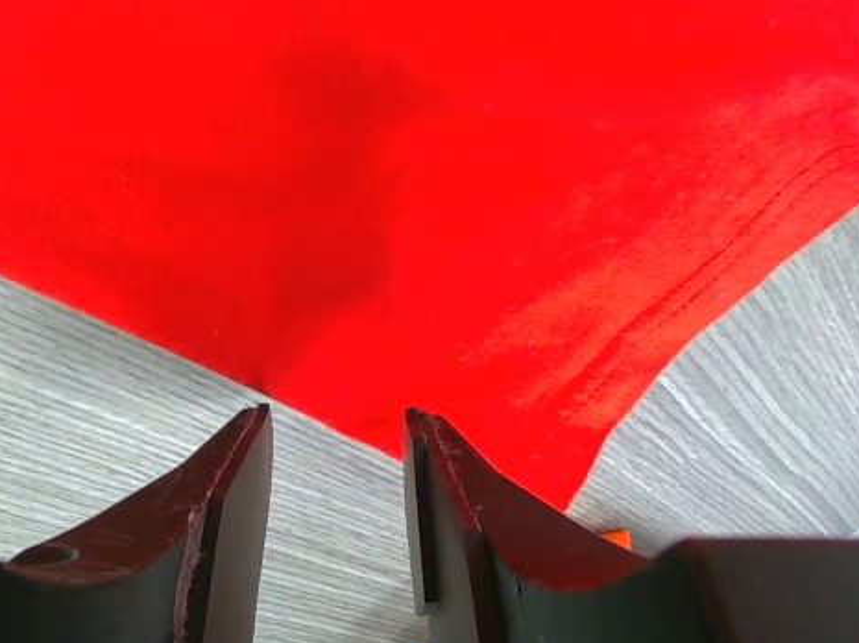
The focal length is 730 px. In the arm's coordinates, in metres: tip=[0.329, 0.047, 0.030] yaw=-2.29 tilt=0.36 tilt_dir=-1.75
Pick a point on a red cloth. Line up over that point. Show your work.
Red cloth: at (451, 156)
Where the gripper would land: (319, 377)
Error right in the picture ≈ 0.025 m
Error up in the picture ≈ 0.050 m
Picture right, in the arm's axes = (cos(yaw), sin(yaw)) = (cos(-2.29), sin(-2.29)) = (-0.659, -0.752)
Picture up, in the arm's axes = (-sin(yaw), cos(yaw)) = (0.752, -0.659)
Move = error right × picture right + error up × picture up = 0.025 × (-0.659, -0.752) + 0.050 × (0.752, -0.659) = (0.021, -0.052) m
New position = tip + move = (0.329, 0.047) + (0.021, -0.052) = (0.350, -0.005) m
Length of the move = √(0.021² + (-0.052)²) = 0.056 m
Already lined up (within 0.02 m)? 0.056 ≥ 0.02, so no
